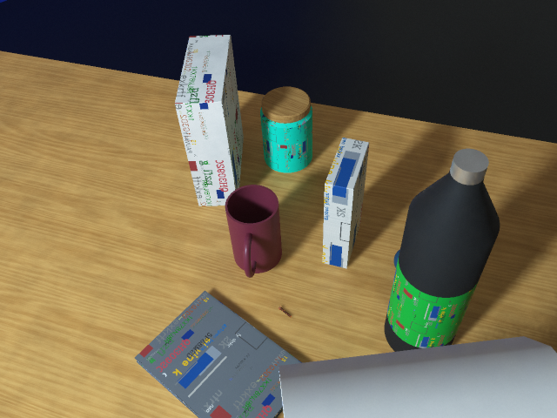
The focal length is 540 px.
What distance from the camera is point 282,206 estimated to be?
2.831 ft

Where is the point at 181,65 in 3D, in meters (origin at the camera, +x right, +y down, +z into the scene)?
(-0.496, -0.732, 2.768)

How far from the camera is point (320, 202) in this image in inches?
34.06

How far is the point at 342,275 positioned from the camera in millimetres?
772

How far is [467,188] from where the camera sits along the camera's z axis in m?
0.48

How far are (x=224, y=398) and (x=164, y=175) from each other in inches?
16.25

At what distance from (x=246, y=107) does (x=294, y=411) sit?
0.87m

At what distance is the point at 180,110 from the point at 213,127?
0.168 ft

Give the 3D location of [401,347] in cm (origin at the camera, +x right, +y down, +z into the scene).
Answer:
(15.3, 17.3, 67.4)

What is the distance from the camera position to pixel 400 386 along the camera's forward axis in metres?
0.21

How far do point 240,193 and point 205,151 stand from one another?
8.7 centimetres

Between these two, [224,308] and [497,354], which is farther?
[224,308]

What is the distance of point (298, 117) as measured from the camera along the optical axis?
826mm

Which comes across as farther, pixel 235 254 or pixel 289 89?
pixel 289 89

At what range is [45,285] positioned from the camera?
30.90 inches

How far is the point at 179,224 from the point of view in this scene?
849mm

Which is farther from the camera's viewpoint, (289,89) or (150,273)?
(289,89)
